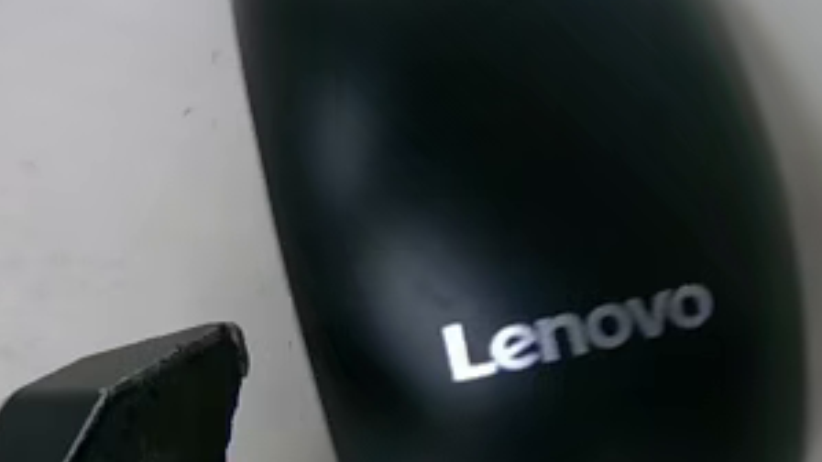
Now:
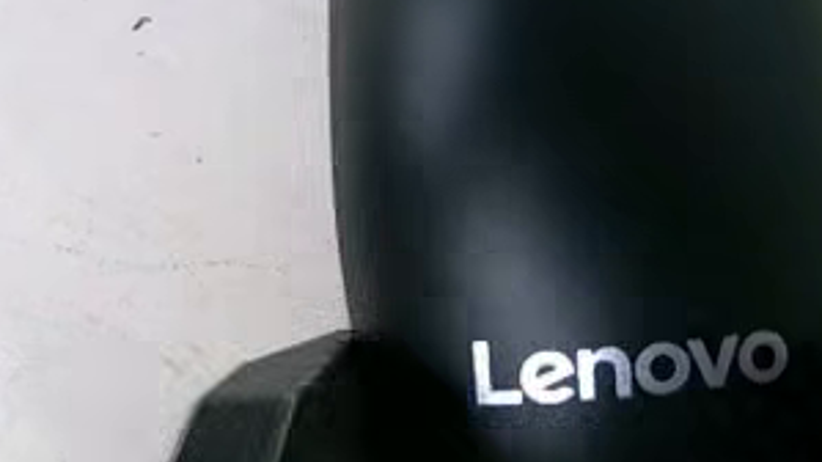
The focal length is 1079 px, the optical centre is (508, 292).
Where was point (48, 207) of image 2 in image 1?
out of view
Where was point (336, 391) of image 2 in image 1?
on the gripper
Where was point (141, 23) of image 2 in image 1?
out of view
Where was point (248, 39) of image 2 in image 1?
[78, 52]
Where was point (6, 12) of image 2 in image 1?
out of view
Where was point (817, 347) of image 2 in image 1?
moved
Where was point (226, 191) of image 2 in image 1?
[62, 191]
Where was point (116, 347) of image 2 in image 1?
out of view
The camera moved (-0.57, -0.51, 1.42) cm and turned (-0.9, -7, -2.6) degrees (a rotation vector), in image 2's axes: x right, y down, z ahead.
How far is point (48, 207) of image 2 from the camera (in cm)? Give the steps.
Same point in image 1: out of view, so can't triangulate
Depth by eye ~ 12.3 cm
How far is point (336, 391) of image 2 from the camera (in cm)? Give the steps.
Same point in image 1: it moves with the camera, so can't triangulate
Depth by eye ~ 8.8 cm
